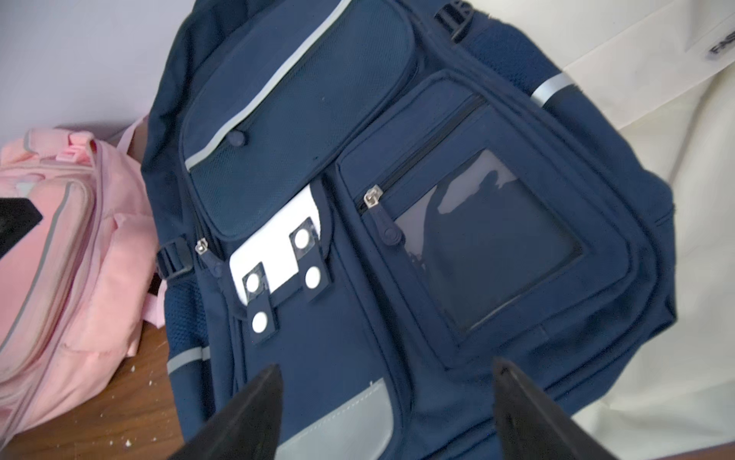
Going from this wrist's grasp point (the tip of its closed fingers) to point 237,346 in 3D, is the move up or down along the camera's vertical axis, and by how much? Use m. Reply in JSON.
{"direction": "down", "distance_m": 0.040}

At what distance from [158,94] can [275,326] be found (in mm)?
298

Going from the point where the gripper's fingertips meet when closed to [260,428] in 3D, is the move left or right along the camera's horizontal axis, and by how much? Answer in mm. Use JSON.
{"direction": "left", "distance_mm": 35}

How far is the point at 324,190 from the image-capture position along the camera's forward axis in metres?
0.211

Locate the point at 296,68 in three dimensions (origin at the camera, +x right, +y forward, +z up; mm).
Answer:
(-64, 241, 142)

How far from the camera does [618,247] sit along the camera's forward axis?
132 mm

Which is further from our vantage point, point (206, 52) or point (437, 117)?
point (206, 52)

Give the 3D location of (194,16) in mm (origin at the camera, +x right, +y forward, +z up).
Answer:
(-192, 289, 224)

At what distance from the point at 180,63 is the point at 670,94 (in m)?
0.461

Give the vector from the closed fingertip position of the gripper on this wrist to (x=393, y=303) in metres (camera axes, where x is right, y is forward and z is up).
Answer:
(0.019, 0.079, 0.005)

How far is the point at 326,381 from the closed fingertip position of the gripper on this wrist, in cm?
9.4

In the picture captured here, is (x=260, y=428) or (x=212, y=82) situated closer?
(x=260, y=428)

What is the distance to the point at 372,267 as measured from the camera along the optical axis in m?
0.187

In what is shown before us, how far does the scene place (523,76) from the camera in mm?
175

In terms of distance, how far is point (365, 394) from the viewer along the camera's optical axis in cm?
16.4

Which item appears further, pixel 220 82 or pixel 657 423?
pixel 220 82

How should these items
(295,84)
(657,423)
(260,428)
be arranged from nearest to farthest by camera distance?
(260,428) → (657,423) → (295,84)

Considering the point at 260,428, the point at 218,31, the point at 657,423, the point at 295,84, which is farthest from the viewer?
the point at 218,31

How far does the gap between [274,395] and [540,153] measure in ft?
0.585

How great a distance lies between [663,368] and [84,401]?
540mm

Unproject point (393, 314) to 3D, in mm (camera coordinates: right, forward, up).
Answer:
(19, 176, -54)

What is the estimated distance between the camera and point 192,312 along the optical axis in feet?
0.848

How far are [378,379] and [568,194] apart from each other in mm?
151

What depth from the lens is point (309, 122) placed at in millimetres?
230

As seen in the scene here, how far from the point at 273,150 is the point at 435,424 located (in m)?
0.236

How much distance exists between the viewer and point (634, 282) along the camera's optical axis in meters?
0.130

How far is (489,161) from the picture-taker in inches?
6.61
